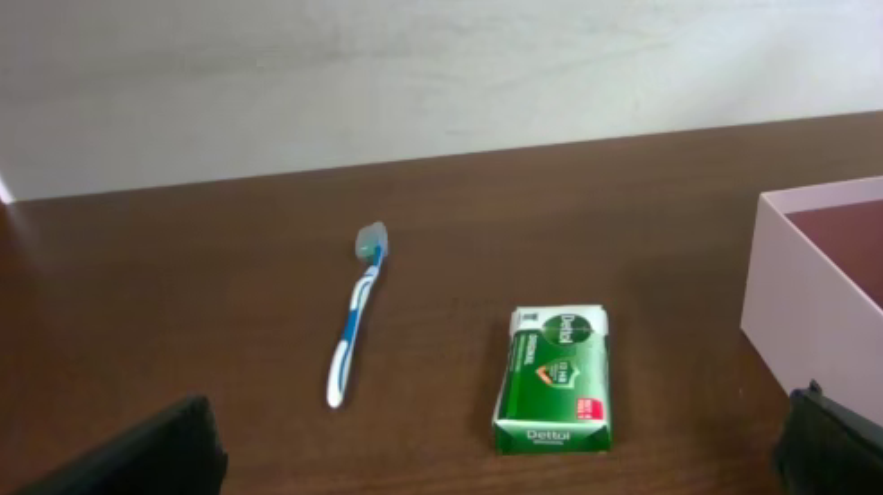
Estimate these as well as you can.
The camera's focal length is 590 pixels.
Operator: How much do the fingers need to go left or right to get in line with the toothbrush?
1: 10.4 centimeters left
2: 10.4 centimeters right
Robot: 1
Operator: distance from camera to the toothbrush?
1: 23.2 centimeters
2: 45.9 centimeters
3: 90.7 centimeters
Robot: 2
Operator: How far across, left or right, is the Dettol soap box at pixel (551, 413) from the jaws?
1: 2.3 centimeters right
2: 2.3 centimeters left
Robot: 1
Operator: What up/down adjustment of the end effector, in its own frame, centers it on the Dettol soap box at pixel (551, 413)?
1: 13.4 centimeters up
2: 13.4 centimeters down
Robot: 2
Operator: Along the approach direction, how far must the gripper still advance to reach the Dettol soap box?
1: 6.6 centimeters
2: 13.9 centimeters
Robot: 2
